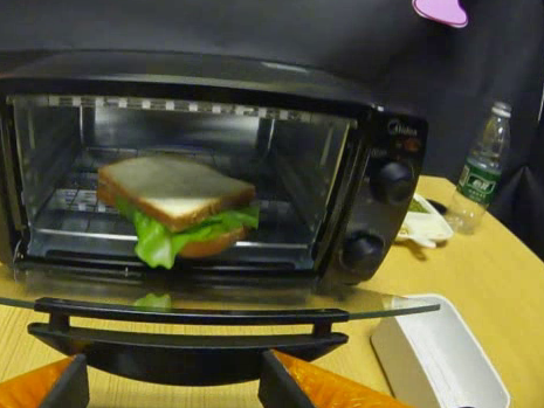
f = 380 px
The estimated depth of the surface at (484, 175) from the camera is 19 inches.
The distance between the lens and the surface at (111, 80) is 8 inches.
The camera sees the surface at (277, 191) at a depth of 16 inches.
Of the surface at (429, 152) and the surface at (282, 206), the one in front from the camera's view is the surface at (282, 206).
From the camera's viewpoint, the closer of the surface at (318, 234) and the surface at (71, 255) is the surface at (71, 255).
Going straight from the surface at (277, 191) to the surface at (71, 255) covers 9 inches.
